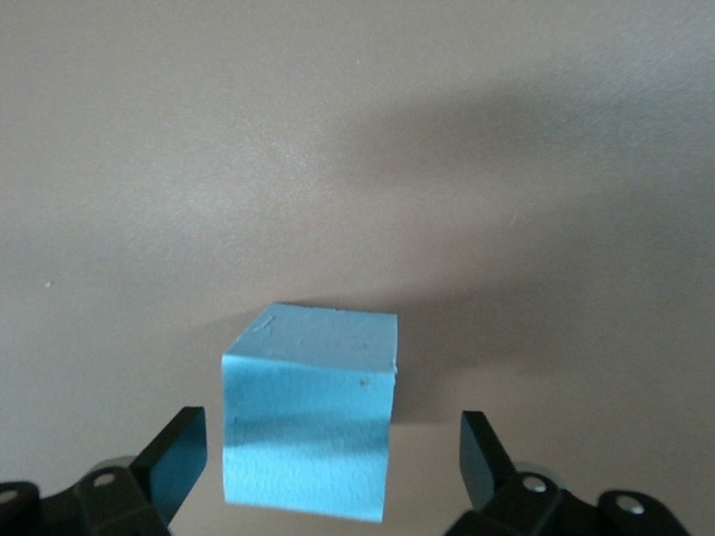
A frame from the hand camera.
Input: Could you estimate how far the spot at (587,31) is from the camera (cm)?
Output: About 16.1 cm.
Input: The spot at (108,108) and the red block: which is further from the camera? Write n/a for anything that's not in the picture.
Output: n/a
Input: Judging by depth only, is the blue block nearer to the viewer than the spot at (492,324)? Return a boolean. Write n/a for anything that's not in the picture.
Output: True
